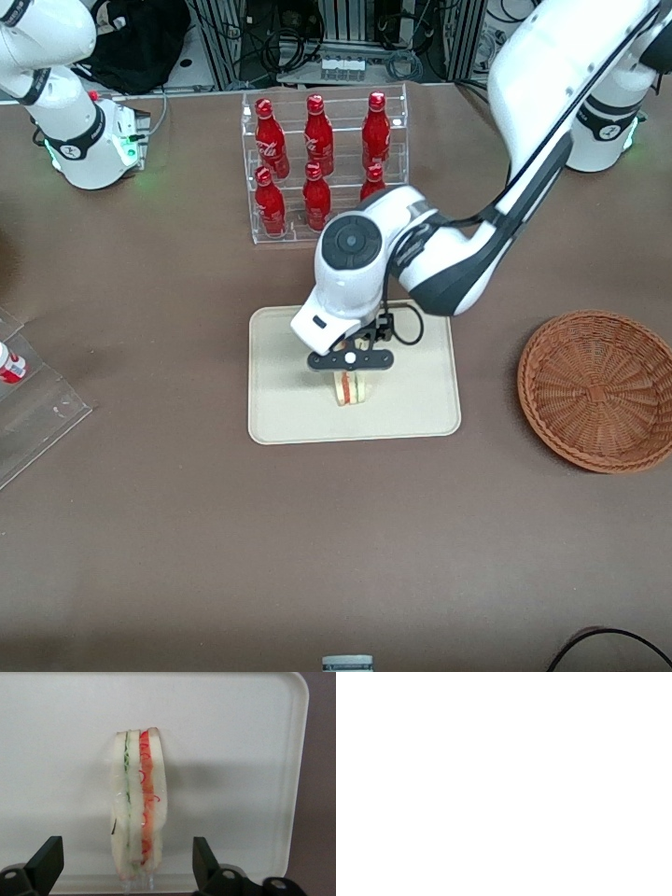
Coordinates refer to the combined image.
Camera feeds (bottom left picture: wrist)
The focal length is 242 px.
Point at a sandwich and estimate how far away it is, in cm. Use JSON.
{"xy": [137, 802], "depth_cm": 20.4}
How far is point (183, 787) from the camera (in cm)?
28.0
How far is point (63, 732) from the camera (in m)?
0.27
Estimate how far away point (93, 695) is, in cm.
25.9
